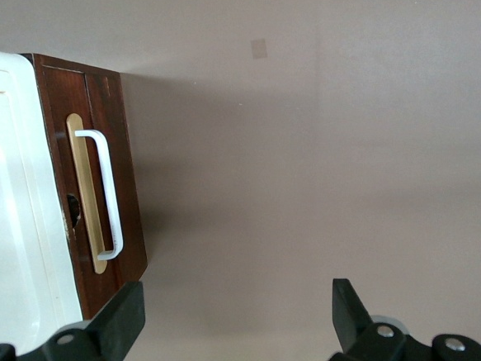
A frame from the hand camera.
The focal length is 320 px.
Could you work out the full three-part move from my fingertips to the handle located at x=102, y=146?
left 18.0 centimetres, then up 3.9 centimetres, then forward 23.9 centimetres
